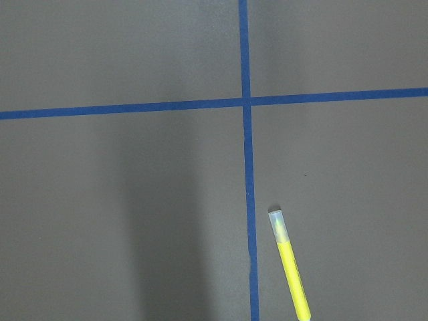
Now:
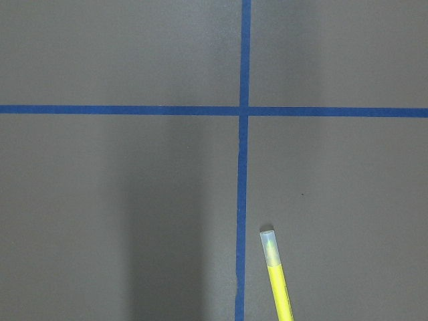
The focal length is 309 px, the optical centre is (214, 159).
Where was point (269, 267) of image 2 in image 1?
[279, 243]
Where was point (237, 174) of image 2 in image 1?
[244, 161]
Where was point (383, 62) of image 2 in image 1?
[373, 48]
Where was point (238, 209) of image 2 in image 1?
[247, 193]
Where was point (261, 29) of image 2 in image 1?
[257, 23]
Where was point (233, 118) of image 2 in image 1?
[237, 109]
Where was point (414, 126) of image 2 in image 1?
[404, 105]
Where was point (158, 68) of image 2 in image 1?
[163, 66]
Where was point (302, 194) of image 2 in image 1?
[305, 175]
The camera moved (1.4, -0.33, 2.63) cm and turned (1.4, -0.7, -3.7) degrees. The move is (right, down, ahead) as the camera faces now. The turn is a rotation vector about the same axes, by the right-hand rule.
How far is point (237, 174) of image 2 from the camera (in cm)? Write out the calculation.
Same point in image 1: (244, 161)
Lens distortion: small
With the camera's turn undone = (244, 161) rotated by (-1.4, 0.7, 3.7) degrees = (247, 171)
Parallax in x = 247 - 237 = 10 px
Pixels from centre = 247 - 214 = 33 px
Depth = (focal length · move right - pixels from centre · move ahead) / parallax = (309 · 1.4 - 33 · 2.63) / 10 = (432.6 - 86.79) / 10 = 345.81 / 10 = 34.6 cm
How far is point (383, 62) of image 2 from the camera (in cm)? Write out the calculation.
Same point in image 1: (373, 48)
Lens distortion: small
With the camera's turn undone = (373, 48) rotated by (-1.4, 0.7, 3.7) degrees = (383, 66)
Parallax in y = 66 - 62 = 4 px, too small to triangulate
Depth ≈ 33.5 cm
